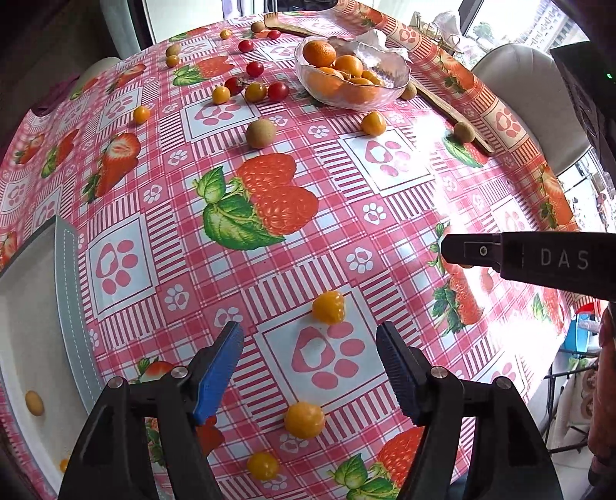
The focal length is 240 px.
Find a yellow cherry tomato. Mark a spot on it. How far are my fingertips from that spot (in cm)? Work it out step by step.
Where the fingertips would meet: pixel (309, 324), depth ≈ 13.1 cm
Yellow cherry tomato: pixel (328, 307), depth ≈ 13.8 cm
Ahead = object depth − fingertip depth = 13.8 − 13.1 = 0.7 cm
Right of the fingertips ≈ 1.1 cm
Down from the fingertips ≈ -0.8 cm
Distance = √(ahead² + right² + down²) = √(0.7² + 1.1² + (-0.8)²) = 1.5 cm
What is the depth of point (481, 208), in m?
0.195
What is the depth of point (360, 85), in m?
0.159
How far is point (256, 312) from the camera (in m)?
0.148
